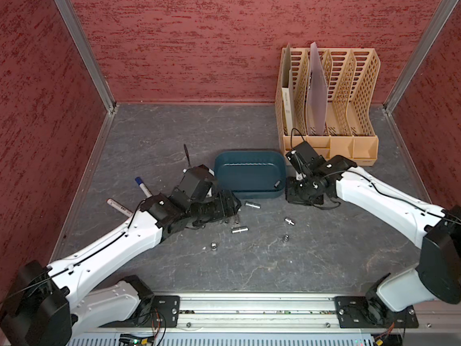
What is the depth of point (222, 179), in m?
1.02
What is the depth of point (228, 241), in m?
0.87
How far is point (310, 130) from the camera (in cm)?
114.9
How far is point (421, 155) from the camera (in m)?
1.07
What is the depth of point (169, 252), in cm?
85.5
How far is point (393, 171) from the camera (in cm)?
104.2
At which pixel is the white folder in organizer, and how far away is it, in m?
(287, 97), 0.883 m
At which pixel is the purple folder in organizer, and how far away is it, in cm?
(315, 121), 117.1 cm
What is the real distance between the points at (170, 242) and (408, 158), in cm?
92.9
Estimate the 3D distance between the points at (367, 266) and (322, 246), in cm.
13.0
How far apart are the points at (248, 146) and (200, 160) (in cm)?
18.8
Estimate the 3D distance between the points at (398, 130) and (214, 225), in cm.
85.5
